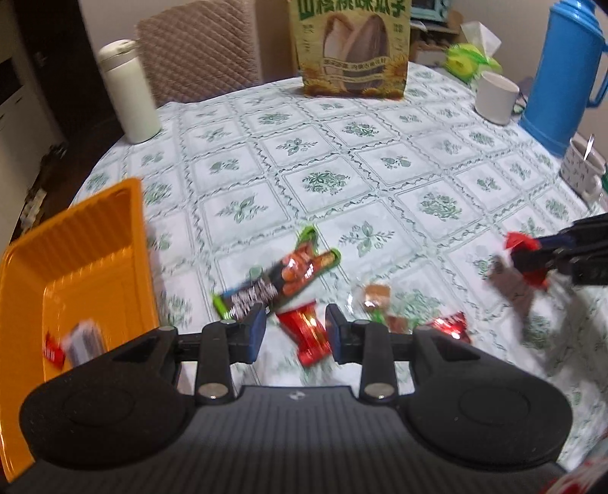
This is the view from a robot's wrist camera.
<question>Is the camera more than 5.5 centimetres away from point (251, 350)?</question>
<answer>yes</answer>
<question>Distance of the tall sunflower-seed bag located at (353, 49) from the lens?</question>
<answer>377 millimetres</answer>
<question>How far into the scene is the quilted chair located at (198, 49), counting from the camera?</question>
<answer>830 millimetres</answer>
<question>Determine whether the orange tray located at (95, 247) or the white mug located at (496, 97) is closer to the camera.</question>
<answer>the orange tray</answer>
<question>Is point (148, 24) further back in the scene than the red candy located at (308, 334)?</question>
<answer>yes</answer>
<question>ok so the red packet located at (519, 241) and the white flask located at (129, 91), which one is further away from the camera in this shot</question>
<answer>the white flask</answer>
